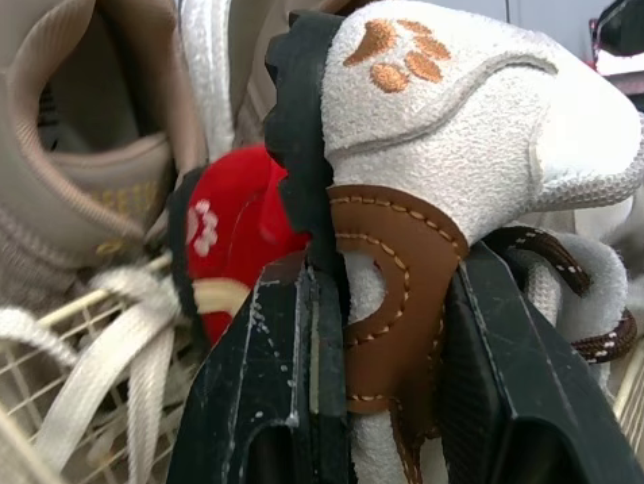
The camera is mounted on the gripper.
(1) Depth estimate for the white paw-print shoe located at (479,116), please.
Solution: ~7.6 cm
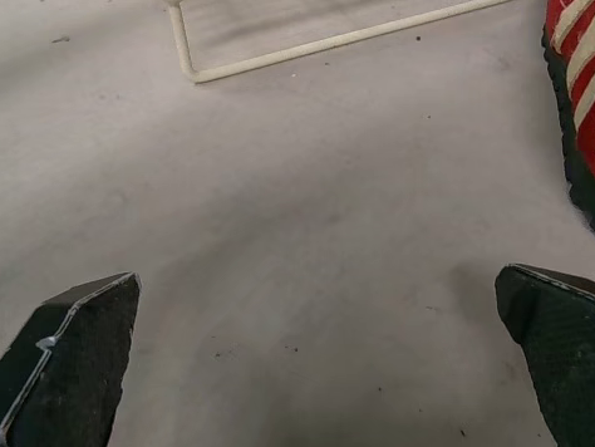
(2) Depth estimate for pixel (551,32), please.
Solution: ~17.4 cm
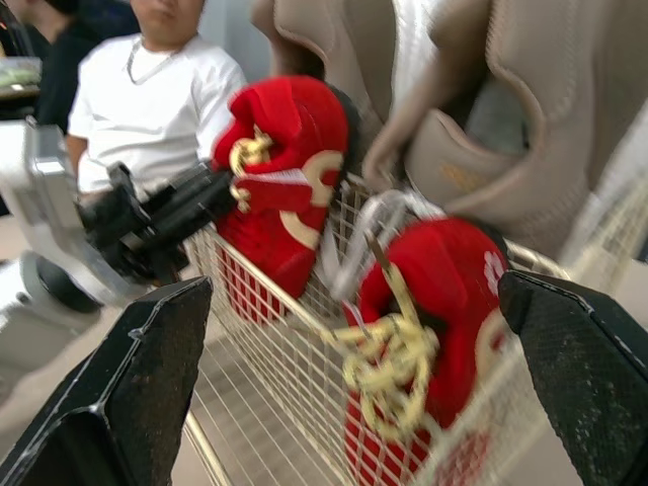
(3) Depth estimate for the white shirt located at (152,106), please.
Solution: ~91.1 cm
